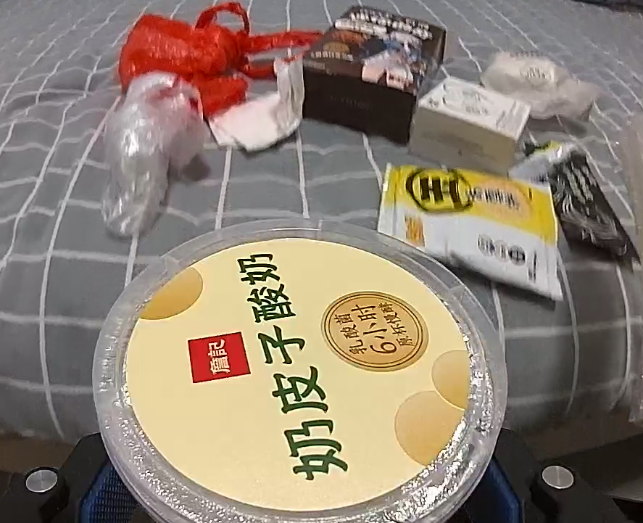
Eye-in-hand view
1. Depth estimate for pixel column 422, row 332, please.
9.7 cm
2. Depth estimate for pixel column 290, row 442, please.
7.7 cm
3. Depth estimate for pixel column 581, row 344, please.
22.3 cm
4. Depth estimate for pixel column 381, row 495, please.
7.1 cm
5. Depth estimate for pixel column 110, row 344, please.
8.9 cm
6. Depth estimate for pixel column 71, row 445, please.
21.2 cm
